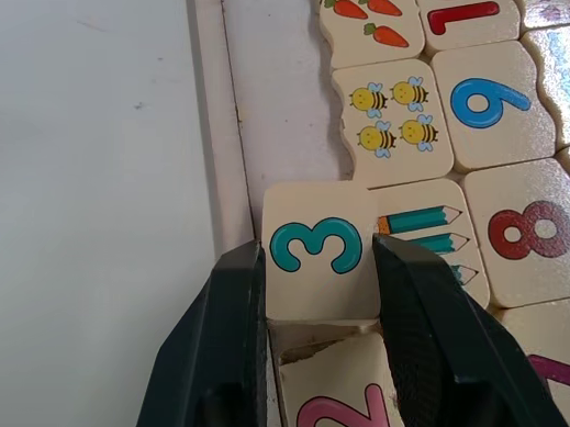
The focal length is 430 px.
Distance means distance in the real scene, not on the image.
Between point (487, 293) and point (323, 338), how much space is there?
0.138 ft

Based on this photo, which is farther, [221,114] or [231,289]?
[221,114]

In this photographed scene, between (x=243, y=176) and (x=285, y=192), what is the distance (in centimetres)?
1.8

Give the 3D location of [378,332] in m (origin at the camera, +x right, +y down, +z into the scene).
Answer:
(0.023, 0.029, 0.107)

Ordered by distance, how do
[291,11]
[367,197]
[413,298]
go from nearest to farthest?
[413,298], [367,197], [291,11]

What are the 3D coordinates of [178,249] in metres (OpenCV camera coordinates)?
(-0.029, 0.010, 0.119)

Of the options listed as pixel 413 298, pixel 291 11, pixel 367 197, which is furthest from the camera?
pixel 291 11

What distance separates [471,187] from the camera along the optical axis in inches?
4.48

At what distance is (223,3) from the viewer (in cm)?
13.3

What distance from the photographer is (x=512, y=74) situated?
0.393ft

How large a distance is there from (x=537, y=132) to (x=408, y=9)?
0.050 m

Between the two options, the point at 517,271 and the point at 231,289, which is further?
the point at 517,271

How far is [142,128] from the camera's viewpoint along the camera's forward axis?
127 mm

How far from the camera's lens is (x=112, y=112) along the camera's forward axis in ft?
0.422

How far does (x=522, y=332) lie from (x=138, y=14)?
0.142 meters

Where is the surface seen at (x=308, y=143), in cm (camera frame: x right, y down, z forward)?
(0.6, -2.0, 12.1)

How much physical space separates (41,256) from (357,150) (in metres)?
0.093

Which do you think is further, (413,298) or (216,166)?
(216,166)

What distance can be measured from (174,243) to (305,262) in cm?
4.1

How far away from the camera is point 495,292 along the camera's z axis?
10.8 centimetres

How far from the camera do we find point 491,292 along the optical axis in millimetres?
108

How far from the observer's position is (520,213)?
0.367ft

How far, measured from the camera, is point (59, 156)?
12.6cm
